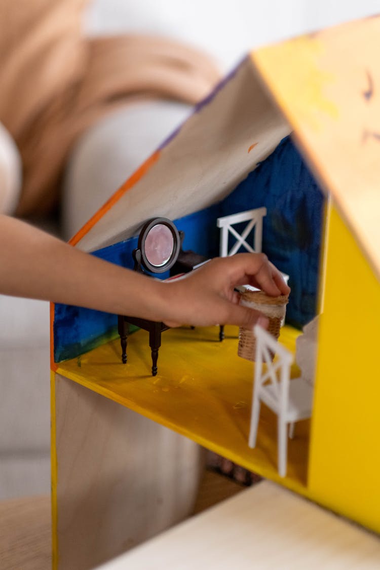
the wicker basket at (267, 310) camera range ... 36.3 inches.
measured depth of the round mirror glass at (159, 245) ... 38.2 inches.
sensor-to-toy furniture at (152, 262) distance ... 38.2 inches.
depth at the spot at (76, 277) ... 33.7 inches.
estimated 3D distance, the round mirror glass at (159, 245) to the toy furniture at (152, 262) ... 0.6 inches.
the spot at (281, 485) → the wicker basket at (267, 310) length ... 6.2 inches.
